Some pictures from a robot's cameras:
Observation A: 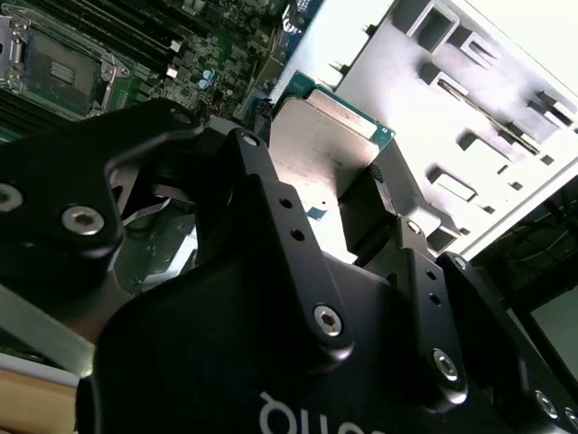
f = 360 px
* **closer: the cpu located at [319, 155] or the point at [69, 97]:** The cpu located at [319, 155].
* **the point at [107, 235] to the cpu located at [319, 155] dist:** 0.097 m.
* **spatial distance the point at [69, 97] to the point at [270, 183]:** 0.317 m.
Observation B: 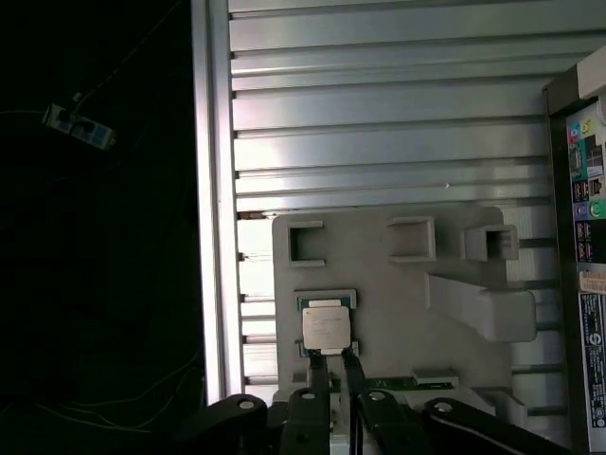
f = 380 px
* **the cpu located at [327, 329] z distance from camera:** 0.339 m.
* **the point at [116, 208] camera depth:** 1.196 m.
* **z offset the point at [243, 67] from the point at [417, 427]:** 0.278 m.
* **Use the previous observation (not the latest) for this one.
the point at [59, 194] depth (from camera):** 0.066 m.
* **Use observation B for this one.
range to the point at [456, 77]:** 0.360 m.
